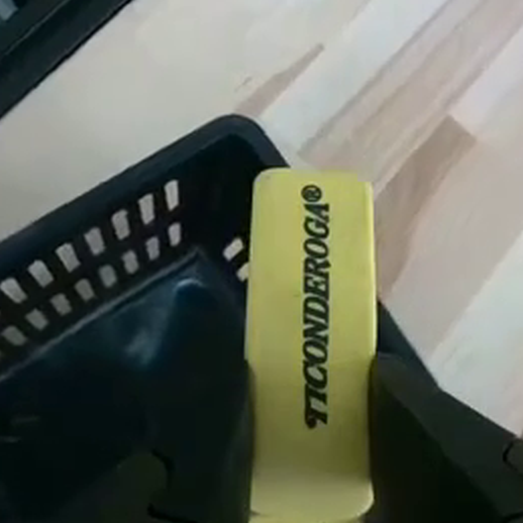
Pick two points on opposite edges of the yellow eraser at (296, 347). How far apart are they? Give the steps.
Physical size ≈ 2.0 cm
Endpoints: (247, 347), (374, 347)
Size in pixels = 374 − 247 = 127 px
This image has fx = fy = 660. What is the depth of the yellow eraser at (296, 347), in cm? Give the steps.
Depth = focal length × physical size / size in pixels = 660 × 2.0 / 127 = 10.4 cm
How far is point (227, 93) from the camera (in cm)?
20.5
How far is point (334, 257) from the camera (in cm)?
10.9
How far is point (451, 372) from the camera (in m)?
0.20
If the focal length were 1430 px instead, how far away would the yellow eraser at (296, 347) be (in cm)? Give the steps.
Depth = focal length × physical size / size in pixels = 1430 × 2.0 / 127 = 22.5 cm
